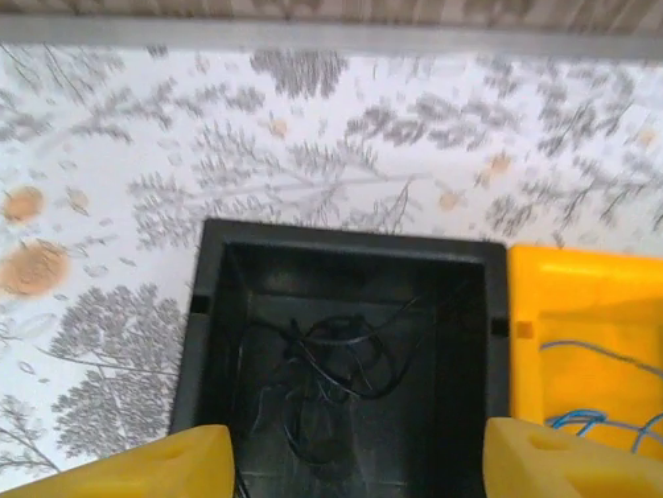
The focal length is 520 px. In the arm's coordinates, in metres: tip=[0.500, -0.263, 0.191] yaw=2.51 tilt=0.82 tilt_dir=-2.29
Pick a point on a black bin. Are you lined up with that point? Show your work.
Black bin: pixel (342, 249)
Where the gripper would land if lowered vertically: (322, 453)
Offset right in the image ≈ 0.004 m
Offset up in the image ≈ 0.074 m
Image right, in the arm's axes = (cos(yaw), sin(yaw)) = (cos(2.51), sin(2.51)) = (-0.807, 0.590)
Image up, in the arm's axes = (-sin(yaw), cos(yaw)) = (-0.590, -0.807)
Move = offset right × image right + offset up × image up = 0.004 × (-0.807, 0.590) + 0.074 × (-0.590, -0.807) = (-0.047, -0.057) m
Target = tip + move = (0.500, -0.263) + (-0.047, -0.057) = (0.453, -0.320) m
Distance to move = √((-0.047)² + (-0.057)²) = 0.074 m
Lined up (within 0.02 m)? 0.074 ≥ 0.02, so no
